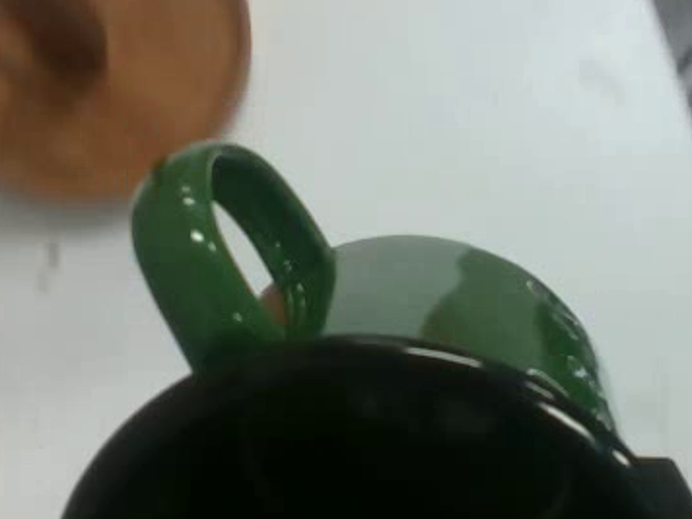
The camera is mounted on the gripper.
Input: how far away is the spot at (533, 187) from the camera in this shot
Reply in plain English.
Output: The distance between the lens and the spot at (533, 187) is 50.5 cm.
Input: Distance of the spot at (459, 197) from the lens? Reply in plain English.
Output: The spot at (459, 197) lies at roughly 50.7 cm from the camera.
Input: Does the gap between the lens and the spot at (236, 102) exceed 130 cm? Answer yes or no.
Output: No.
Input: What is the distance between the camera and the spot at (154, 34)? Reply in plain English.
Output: Looking through the camera, the spot at (154, 34) is about 53.0 cm away.
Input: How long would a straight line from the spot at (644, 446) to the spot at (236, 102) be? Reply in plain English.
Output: The straight-line distance between the spot at (644, 446) and the spot at (236, 102) is 22.8 cm.
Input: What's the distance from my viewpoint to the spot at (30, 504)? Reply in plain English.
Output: In camera coordinates, the spot at (30, 504) has a depth of 49.4 cm.
